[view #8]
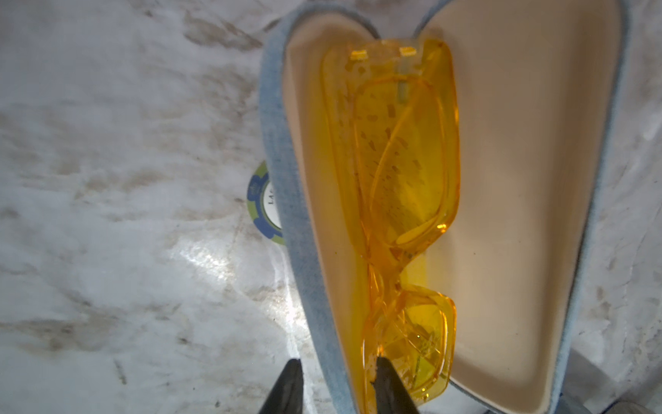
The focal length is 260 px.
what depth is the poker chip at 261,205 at 11.8 centimetres.
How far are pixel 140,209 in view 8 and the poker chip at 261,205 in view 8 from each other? 5.3 centimetres.
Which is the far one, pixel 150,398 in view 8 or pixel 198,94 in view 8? Pixel 150,398 in view 8.
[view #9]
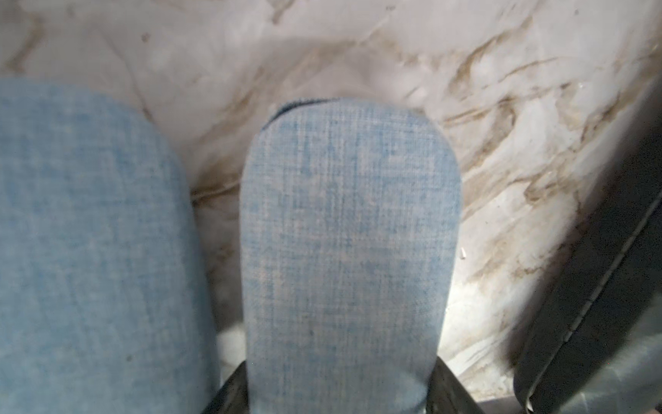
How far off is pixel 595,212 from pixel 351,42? 11.9 centimetres.
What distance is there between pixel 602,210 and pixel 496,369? 8.4 centimetres.
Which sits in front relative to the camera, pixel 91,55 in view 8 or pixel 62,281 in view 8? Pixel 91,55 in view 8.
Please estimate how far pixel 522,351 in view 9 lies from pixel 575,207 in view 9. 6.5 centimetres.
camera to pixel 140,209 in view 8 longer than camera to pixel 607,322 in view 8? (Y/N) N.
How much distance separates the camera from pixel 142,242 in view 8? 12.2 centimetres.
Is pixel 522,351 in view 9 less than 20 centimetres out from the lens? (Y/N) Y.
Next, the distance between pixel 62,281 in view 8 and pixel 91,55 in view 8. 9.7 centimetres.
